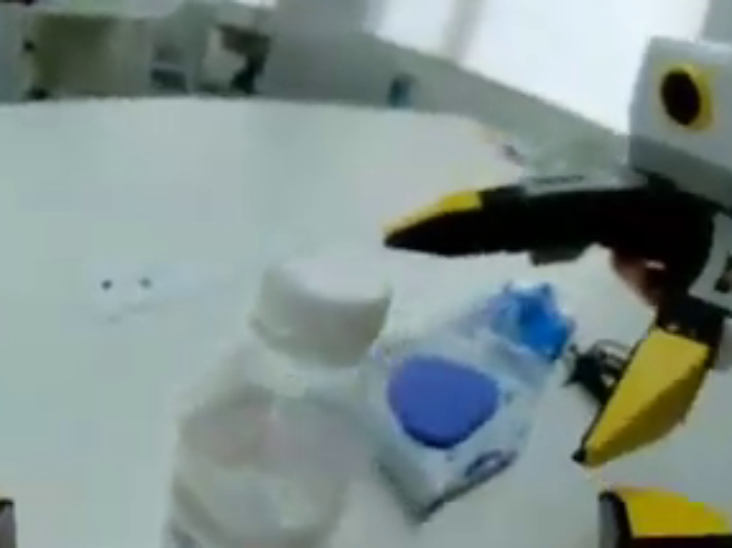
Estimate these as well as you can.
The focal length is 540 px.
the white cap near 322,307 z distance from camera (inches)	5.0
the white cap near 322,307 width estimate (inches)	1.2
